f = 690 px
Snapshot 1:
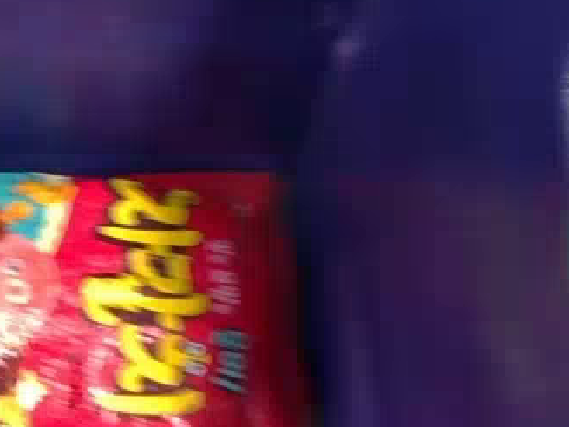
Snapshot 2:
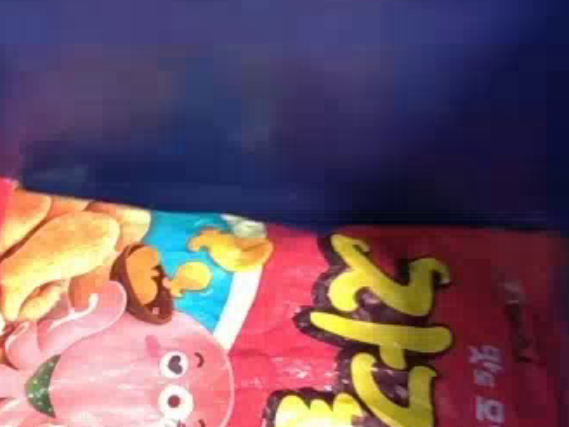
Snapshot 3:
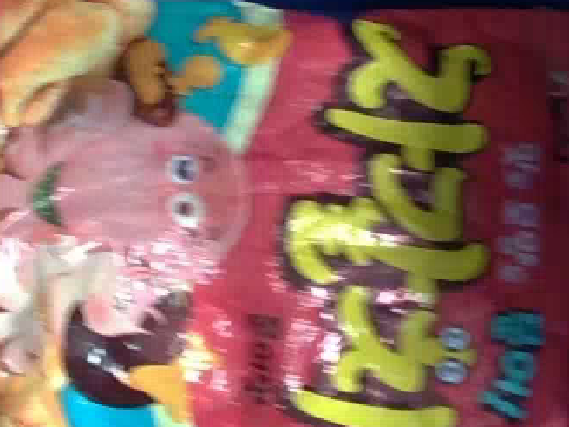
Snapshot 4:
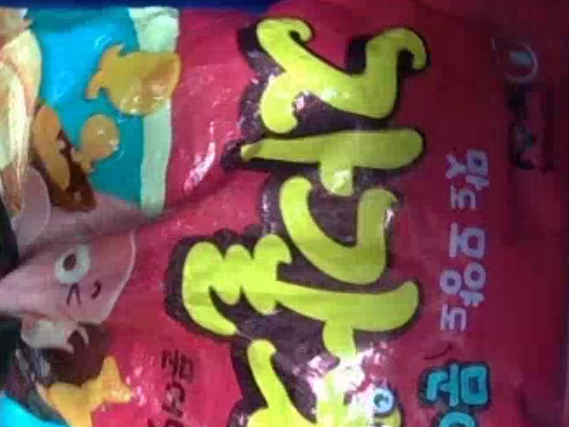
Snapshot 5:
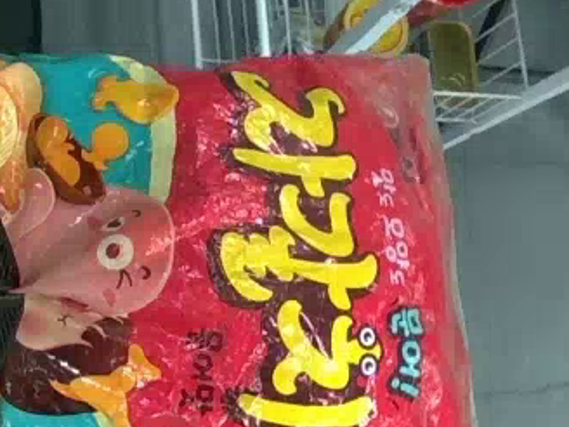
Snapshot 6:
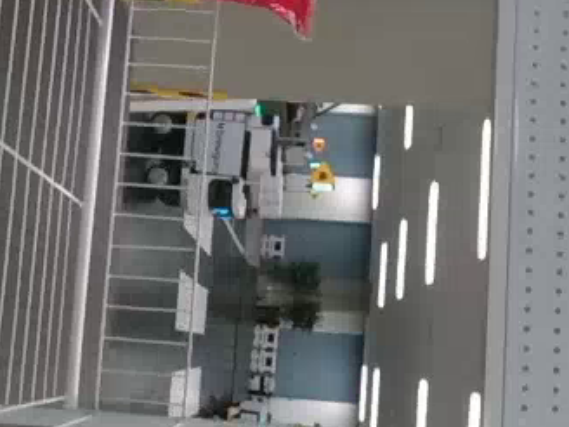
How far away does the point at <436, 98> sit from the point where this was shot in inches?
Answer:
92.9 inches
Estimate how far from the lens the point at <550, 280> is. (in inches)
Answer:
22.5 inches
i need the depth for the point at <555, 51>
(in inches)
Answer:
24.1 inches
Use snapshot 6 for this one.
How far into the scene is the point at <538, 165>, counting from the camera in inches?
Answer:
23.3 inches
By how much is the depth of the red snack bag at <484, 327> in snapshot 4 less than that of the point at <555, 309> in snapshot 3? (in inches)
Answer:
1.1 inches
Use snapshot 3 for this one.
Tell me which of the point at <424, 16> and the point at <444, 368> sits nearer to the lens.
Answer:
the point at <444, 368>
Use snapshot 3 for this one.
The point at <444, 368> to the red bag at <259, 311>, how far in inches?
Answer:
2.2 inches
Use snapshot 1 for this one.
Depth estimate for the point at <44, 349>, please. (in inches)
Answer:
11.7 inches
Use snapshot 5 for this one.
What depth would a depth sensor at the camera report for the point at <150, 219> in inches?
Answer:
7.7 inches
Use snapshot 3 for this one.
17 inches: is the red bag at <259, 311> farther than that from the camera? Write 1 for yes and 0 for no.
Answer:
0
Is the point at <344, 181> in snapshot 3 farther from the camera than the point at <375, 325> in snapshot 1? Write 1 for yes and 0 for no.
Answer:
0
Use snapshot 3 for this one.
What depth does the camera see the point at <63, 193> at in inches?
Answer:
8.1 inches
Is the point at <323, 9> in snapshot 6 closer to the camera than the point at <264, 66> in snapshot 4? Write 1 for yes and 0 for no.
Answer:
0
